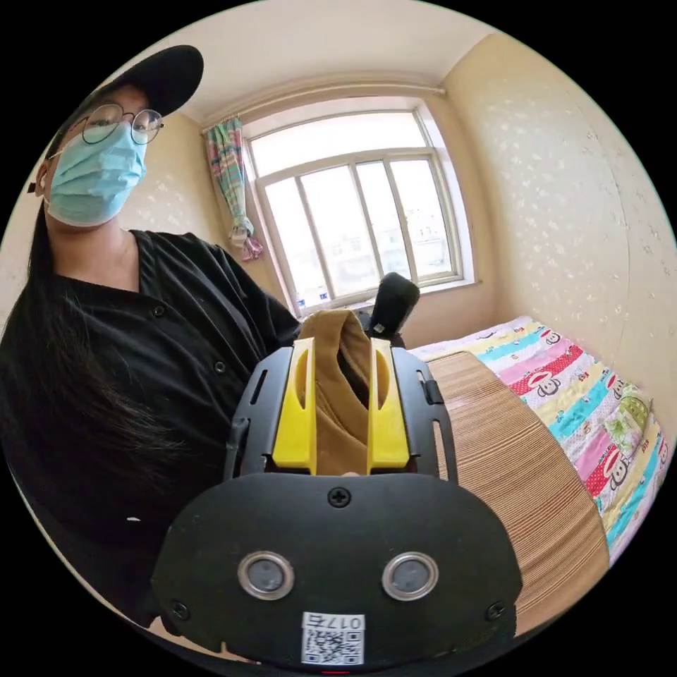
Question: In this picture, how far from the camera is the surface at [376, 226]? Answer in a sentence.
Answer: It's 5.8 feet away.

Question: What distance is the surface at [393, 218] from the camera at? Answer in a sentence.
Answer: That's 5.6 feet.

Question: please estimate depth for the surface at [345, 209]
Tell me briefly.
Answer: Roughly 5.6 feet from the viewpoint.

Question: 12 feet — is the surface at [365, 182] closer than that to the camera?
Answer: yes

